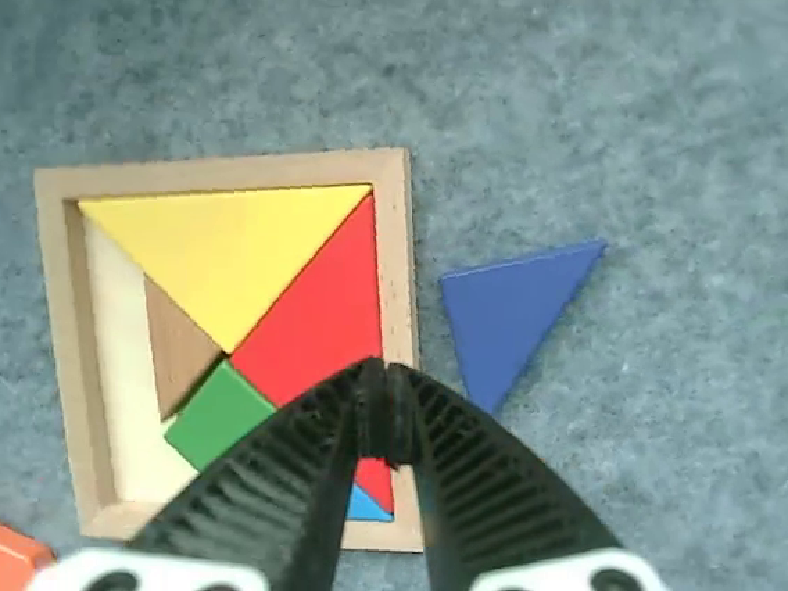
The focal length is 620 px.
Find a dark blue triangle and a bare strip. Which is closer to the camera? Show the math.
Dark blue triangle: at (509, 307), depth ≈ 17.4 cm
Bare strip: at (114, 384), depth ≈ 21.0 cm
Depths: 17.4 < 21.0
Answer: dark blue triangle
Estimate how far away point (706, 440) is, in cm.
17.5
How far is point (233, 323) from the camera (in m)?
0.190
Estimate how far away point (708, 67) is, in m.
0.167
